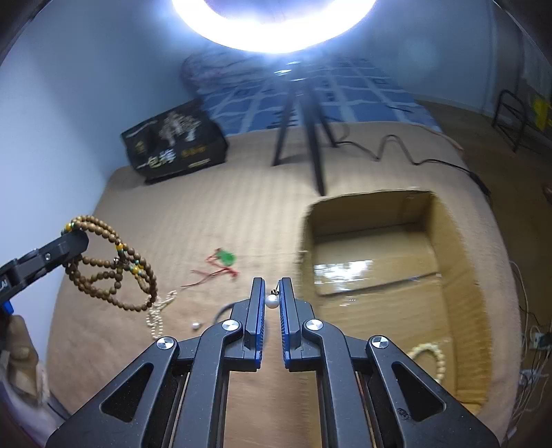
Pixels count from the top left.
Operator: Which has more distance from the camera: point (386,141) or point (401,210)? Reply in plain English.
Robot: Of the two, point (401,210) and point (386,141), the farther is point (386,141).
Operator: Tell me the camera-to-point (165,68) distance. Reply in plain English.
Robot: The distance from the camera to point (165,68) is 27.6 in.
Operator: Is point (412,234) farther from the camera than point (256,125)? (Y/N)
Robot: N
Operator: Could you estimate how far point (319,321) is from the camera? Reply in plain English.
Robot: Seen from the camera, point (319,321) lies at a depth of 3.1 in.
